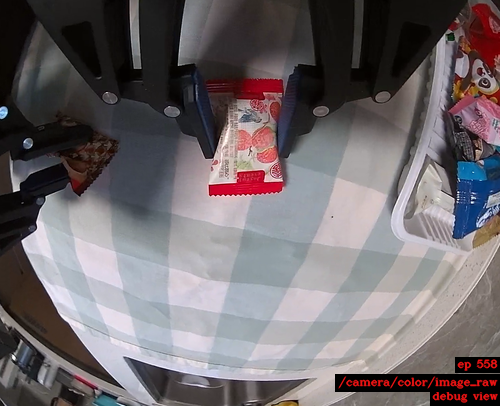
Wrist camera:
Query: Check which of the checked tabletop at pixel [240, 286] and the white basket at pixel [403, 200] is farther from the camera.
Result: The checked tabletop
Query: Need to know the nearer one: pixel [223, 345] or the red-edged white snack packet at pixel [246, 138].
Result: The red-edged white snack packet at pixel [246, 138]
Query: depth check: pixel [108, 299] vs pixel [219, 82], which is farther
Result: Pixel [108, 299]
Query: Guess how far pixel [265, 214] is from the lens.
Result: 145 mm
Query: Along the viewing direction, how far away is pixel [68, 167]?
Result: 86 mm
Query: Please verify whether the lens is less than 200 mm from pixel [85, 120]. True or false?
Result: True
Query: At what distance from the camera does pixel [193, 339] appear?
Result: 215 mm
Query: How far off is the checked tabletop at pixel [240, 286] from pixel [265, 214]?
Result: 73 mm
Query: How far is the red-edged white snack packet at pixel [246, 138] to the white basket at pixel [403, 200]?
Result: 110 mm
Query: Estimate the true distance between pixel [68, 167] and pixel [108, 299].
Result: 172 mm
